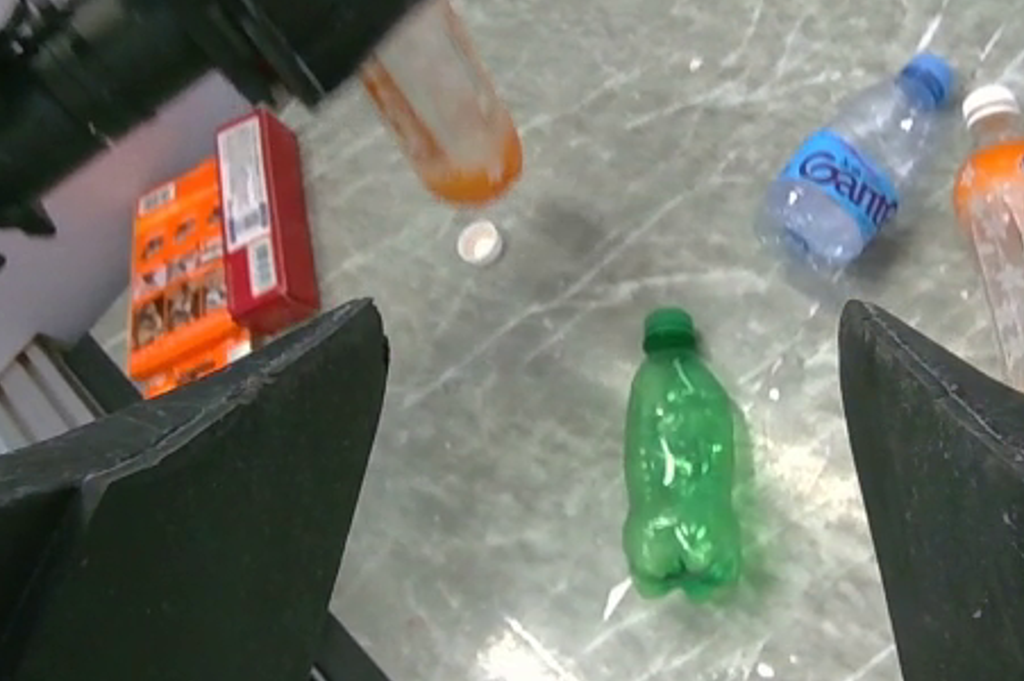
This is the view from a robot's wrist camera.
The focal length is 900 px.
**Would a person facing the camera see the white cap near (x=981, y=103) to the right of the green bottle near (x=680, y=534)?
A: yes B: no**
B

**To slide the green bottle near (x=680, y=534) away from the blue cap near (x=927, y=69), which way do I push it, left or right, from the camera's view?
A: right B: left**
B

